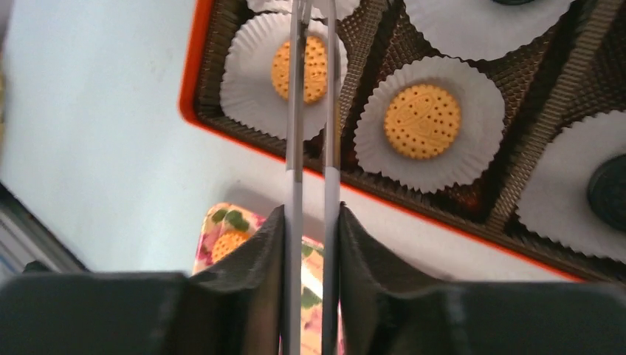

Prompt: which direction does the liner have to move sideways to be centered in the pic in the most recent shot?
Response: Left

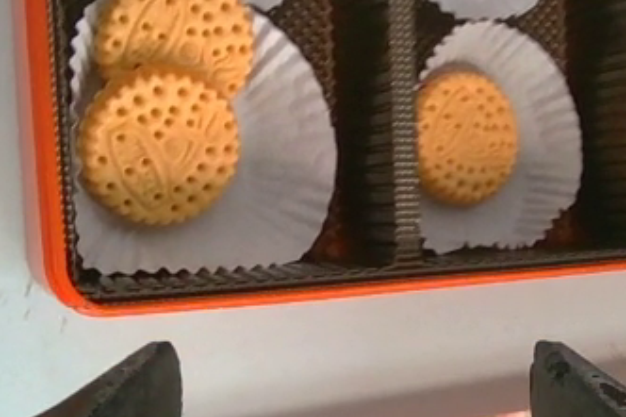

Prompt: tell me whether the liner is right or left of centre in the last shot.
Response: Right

